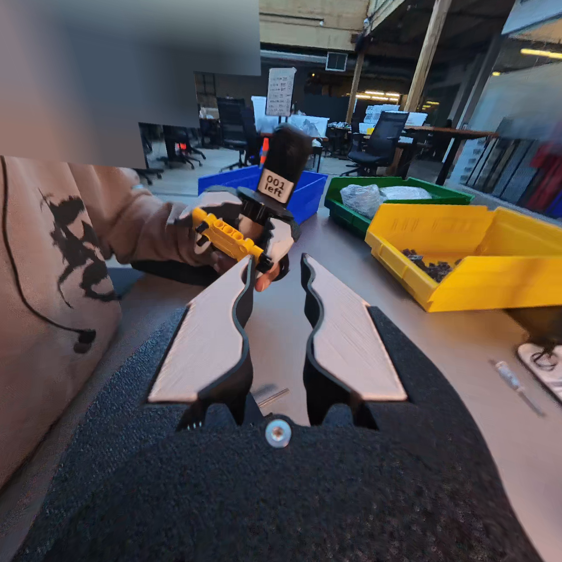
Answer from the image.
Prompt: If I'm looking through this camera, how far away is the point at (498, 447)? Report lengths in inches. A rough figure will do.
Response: 8 inches

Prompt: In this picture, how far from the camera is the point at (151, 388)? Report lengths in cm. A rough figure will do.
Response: 6 centimetres

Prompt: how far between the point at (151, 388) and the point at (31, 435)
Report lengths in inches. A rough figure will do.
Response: 8 inches

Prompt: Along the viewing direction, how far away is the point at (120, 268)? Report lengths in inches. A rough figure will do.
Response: 16 inches

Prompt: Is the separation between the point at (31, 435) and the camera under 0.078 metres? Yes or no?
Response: no

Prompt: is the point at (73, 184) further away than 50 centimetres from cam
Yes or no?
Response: no

